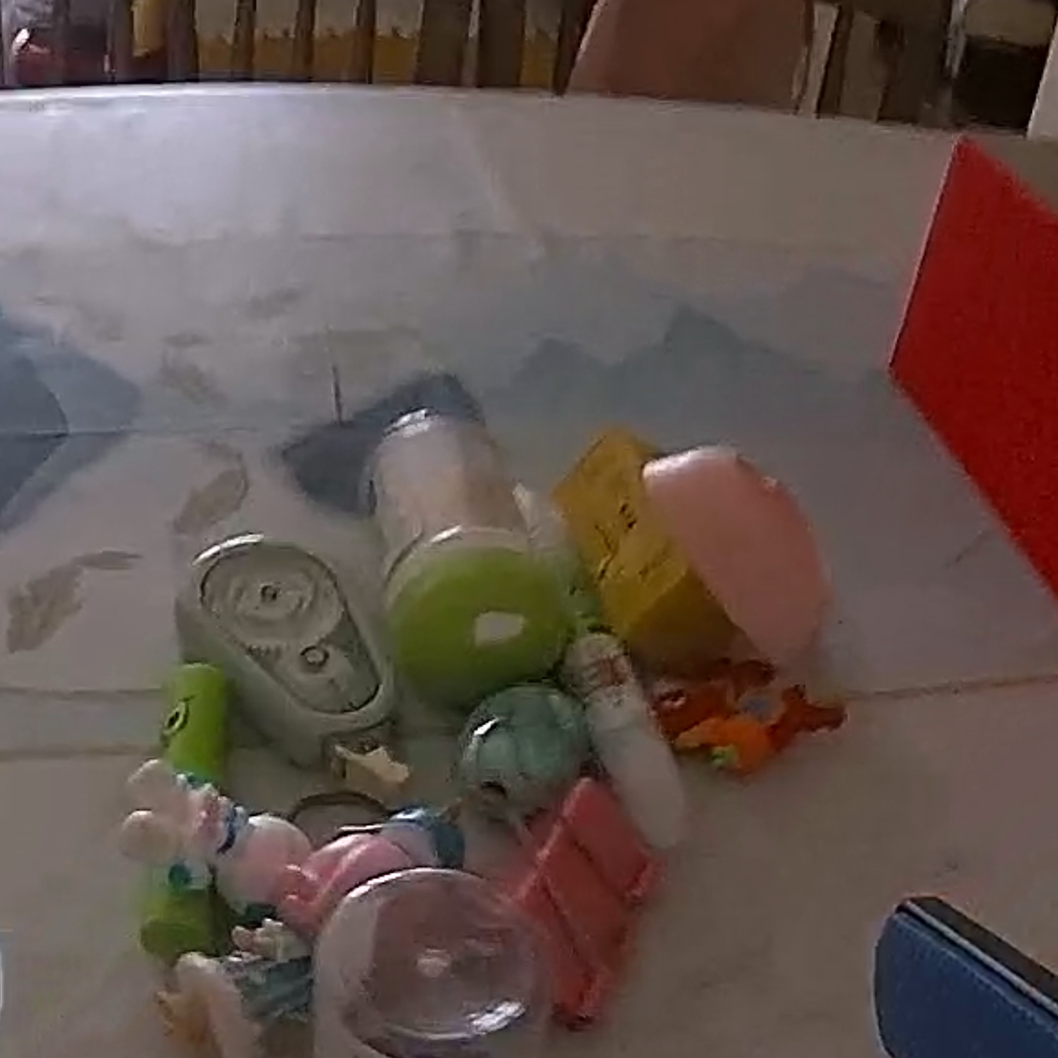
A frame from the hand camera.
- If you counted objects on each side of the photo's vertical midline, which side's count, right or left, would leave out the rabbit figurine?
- Right
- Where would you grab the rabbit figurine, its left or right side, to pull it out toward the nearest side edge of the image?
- Left
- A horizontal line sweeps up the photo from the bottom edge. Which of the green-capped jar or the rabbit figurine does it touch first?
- The rabbit figurine
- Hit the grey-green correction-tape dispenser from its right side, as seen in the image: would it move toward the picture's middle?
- No
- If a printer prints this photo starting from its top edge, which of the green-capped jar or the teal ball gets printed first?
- The green-capped jar
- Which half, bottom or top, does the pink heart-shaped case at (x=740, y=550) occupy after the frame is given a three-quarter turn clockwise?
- Top
